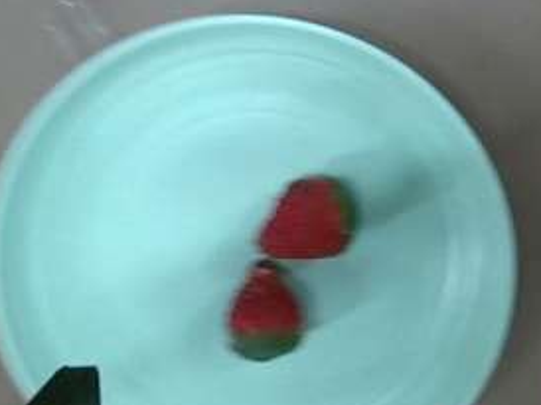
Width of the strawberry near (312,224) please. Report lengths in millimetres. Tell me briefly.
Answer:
The strawberry near (312,224) measures 32 mm across.
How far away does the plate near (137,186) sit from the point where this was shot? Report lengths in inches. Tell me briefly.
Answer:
The plate near (137,186) sits 11.9 in from the camera.
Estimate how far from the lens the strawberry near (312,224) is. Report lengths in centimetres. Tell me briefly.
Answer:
The estimated depth of the strawberry near (312,224) from the camera is 28.0 cm.
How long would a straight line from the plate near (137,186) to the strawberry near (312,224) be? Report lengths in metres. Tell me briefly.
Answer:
The straight-line distance between the plate near (137,186) and the strawberry near (312,224) is 0.076 m.
